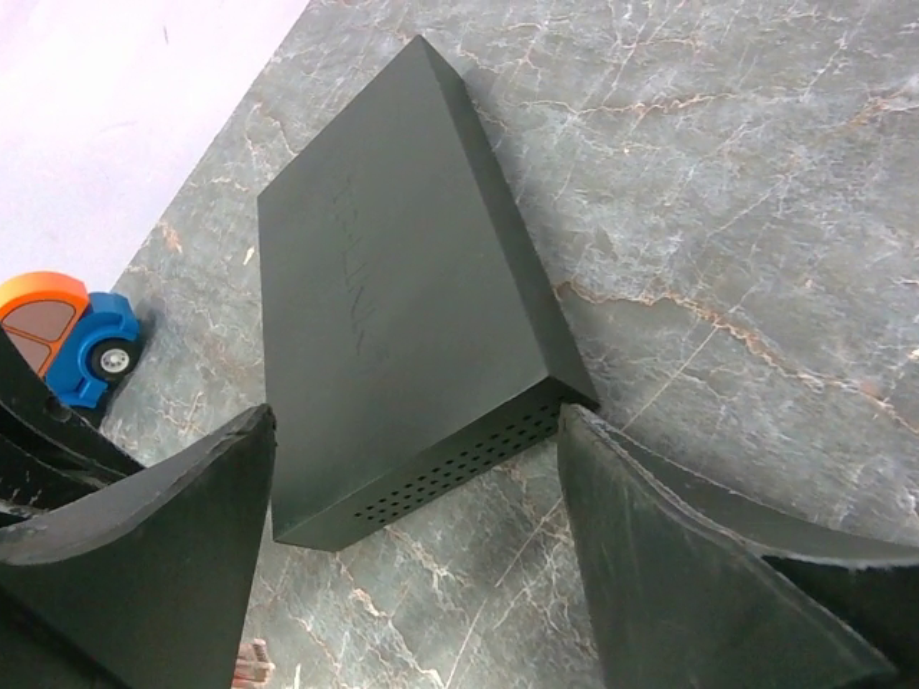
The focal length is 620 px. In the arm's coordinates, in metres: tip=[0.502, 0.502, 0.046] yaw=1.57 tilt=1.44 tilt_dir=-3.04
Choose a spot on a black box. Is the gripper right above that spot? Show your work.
Black box: pixel (425, 366)
Where the gripper would land: (433, 426)
Offset right in the picture ~ -0.002 m
Offset up in the picture ~ 0.018 m
Picture right, in the arm's axes = (cos(yaw), sin(yaw)) = (cos(1.57), sin(1.57)) = (0.001, 1.000)
Picture up, in the arm's axes = (-sin(yaw), cos(yaw)) = (-1.000, 0.001)
Move = offset right * picture right + offset up * picture up = -0.002 * (0.001, 1.000) + 0.018 * (-1.000, 0.001) = (-0.018, -0.002) m
Target = tip + move = (0.502, 0.502) + (-0.018, -0.002) = (0.484, 0.500) m
Distance to move = sqrt((-0.018)**2 + (-0.002)**2) = 0.018 m
Lined up (within 0.02 m)? 0.018 < 0.02, so yes
